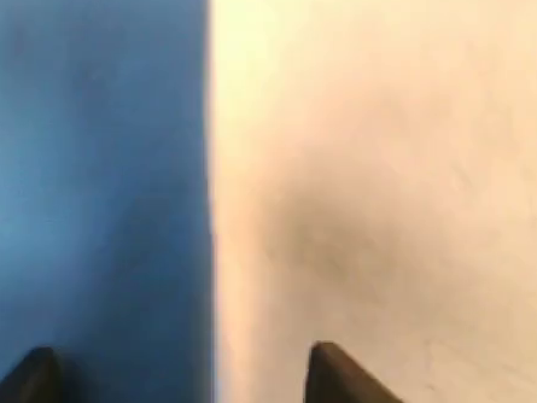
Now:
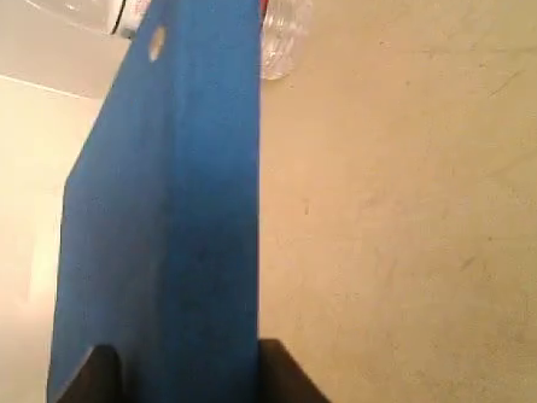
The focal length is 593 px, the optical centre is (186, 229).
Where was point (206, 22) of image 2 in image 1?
out of view
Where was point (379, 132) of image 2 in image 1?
out of view
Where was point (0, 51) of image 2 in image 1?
out of view
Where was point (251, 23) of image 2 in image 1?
out of view
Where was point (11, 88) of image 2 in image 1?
out of view
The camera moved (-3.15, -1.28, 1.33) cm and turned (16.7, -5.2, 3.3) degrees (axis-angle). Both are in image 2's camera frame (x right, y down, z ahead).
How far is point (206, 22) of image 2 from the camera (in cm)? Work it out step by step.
Same point in image 1: out of view, so can't triangulate
Estimated depth ≈ 10.9 cm
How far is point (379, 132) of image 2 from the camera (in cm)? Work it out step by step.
Same point in image 1: out of view, so can't triangulate
Estimated depth ≈ 30.4 cm
